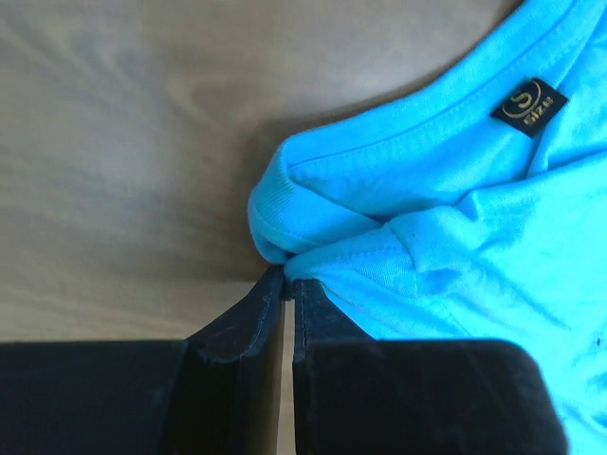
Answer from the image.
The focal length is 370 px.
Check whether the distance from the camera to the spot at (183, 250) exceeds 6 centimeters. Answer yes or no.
yes

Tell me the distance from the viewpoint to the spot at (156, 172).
12.3 centimeters

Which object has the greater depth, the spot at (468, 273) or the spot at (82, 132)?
the spot at (468, 273)

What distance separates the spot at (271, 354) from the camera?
9.1 centimeters

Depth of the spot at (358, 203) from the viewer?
13.9 centimeters

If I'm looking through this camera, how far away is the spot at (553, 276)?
16.5 centimeters

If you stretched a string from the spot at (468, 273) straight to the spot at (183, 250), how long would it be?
11.3 centimeters

